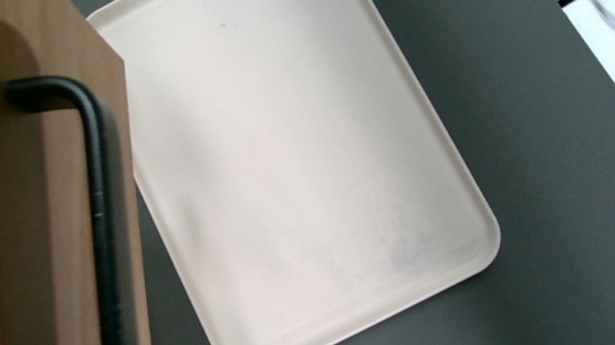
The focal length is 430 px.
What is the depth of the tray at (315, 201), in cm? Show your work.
Physical span ≈ 28.1 cm
Edges: (149, 208), (414, 76)
Apparent span = √((414 - 149)² + (208 - 76)²) = 296 px
Depth = focal length · physical span / apparent span = 430 · 28.1 / 296 = 40.8 cm
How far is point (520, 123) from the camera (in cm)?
38.5
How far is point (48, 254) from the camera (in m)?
0.16
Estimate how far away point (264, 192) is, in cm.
40.4
